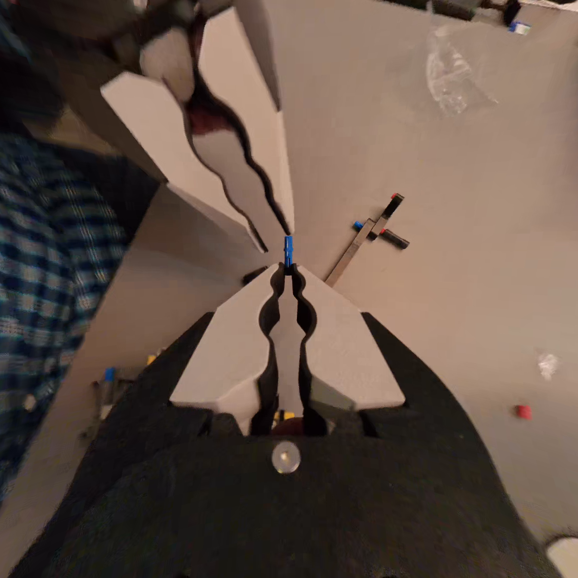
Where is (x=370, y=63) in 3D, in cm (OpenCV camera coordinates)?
(9.6, -26.4, 28.5)

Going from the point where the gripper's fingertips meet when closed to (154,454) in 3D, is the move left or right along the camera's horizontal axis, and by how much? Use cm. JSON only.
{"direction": "left", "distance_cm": 3.0}

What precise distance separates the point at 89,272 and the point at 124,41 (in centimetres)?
17.7

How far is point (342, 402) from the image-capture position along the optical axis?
0.065 m

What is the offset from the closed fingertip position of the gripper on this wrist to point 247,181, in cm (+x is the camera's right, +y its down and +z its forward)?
(-4.0, -9.0, 8.3)

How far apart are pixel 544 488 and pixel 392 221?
0.229 meters

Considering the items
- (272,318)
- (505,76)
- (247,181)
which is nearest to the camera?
(272,318)

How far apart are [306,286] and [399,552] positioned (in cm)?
8.4

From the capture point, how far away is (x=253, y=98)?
117 millimetres

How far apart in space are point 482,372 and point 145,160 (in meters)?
0.268

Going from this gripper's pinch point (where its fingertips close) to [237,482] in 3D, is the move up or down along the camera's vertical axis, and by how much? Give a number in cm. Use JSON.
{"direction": "down", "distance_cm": 5.1}

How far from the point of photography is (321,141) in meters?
0.252

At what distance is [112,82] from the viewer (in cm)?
10.2

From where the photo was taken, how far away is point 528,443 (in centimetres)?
18.0

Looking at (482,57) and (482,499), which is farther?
(482,57)

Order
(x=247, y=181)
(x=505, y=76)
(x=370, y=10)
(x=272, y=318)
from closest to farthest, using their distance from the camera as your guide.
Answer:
(x=272, y=318) → (x=247, y=181) → (x=505, y=76) → (x=370, y=10)

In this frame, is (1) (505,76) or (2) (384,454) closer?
(2) (384,454)

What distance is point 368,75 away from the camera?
0.280 m

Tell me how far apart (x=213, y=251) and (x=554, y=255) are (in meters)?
0.313

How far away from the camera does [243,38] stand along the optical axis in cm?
10.8

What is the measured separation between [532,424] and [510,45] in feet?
1.420

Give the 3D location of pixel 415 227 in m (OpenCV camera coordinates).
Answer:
(0.119, -0.058, 0.228)

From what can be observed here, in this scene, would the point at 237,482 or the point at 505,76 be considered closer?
the point at 237,482

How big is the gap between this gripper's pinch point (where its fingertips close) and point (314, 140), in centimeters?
17.3

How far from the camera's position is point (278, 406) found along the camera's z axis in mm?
182

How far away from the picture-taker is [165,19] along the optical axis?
0.103m

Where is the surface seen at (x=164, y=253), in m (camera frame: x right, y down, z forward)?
(-0.109, -0.031, 0.213)
